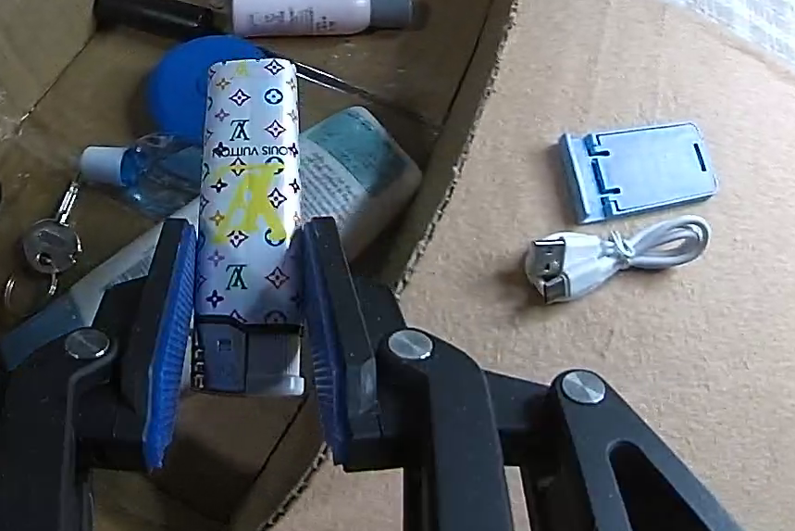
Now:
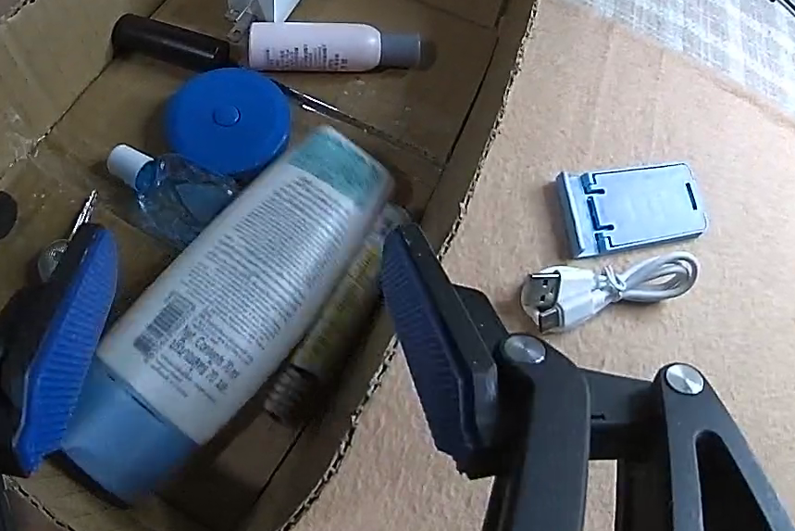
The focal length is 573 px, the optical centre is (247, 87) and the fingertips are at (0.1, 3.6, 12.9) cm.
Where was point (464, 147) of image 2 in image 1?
[460, 109]
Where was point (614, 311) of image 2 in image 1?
[622, 278]
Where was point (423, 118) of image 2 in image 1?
[417, 79]
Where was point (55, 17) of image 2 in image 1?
out of view
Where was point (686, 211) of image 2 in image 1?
[694, 173]
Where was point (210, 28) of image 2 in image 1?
out of view
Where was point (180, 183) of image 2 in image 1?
[168, 154]
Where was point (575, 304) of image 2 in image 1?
[581, 272]
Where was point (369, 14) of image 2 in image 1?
out of view
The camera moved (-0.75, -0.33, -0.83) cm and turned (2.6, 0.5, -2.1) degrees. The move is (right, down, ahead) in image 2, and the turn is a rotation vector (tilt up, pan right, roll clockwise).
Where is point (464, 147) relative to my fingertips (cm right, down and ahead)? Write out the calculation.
In image 1: (460, 109)
Lens distortion: too large to triangulate
Depth ≈ 19.5 cm
Right of the camera ≈ 7.8 cm
Down from the camera ≈ 2.2 cm
Offset = (right, down, depth) − fingertips = (7.8, 2.2, 19.5) − (0.1, 3.6, 12.9) = (7.7, -1.4, 6.6) cm
Between the fingers? no
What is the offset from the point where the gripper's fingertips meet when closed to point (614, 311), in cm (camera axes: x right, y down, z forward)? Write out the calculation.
In image 1: (622, 278)
Lens distortion: too large to triangulate
Depth ≈ 17.9 cm
Right of the camera ≈ 14.4 cm
Down from the camera ≈ 8.8 cm
Offset = (right, down, depth) − fingertips = (14.4, 8.8, 17.9) − (0.1, 3.6, 12.9) = (14.3, 5.2, 5.0) cm
Between the fingers? no
